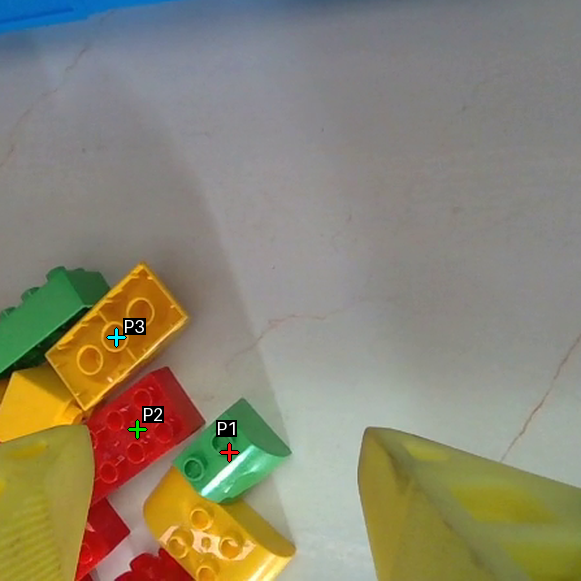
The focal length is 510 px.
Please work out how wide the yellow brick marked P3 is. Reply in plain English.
That'd be about 3.4 cm.
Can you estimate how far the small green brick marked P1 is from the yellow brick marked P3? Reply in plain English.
Best guess: 6.9 cm.
